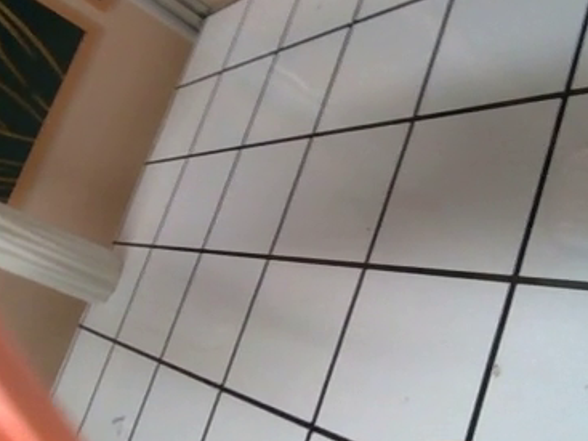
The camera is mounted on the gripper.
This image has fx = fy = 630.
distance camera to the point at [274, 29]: 62.0 centimetres
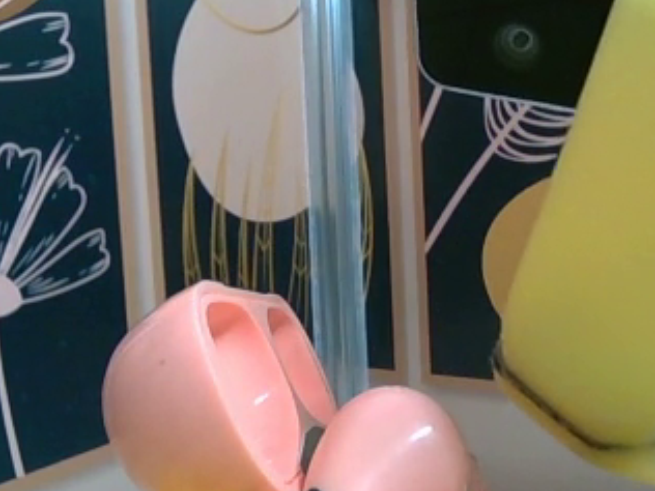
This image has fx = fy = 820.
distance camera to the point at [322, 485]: 7.1 centimetres
